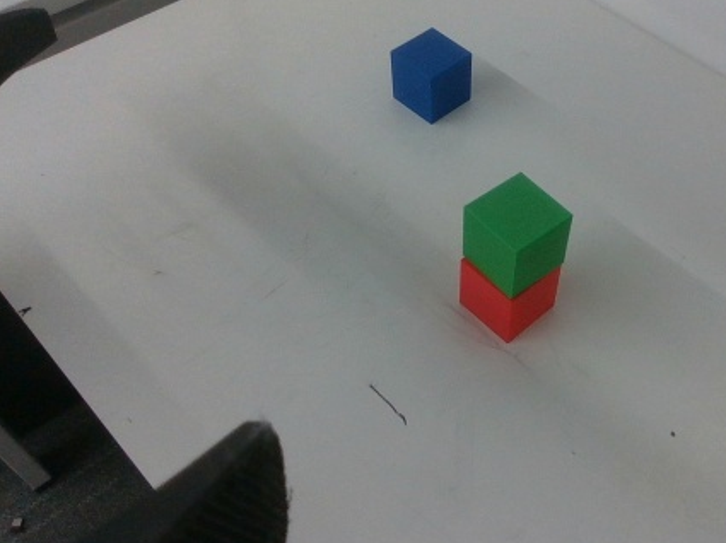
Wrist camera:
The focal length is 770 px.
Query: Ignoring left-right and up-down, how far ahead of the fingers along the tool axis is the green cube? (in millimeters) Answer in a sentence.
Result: Along the tool axis, the green cube sits beyond the tool tip by 361 millimetres.
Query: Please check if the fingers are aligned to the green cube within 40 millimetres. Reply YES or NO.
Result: NO
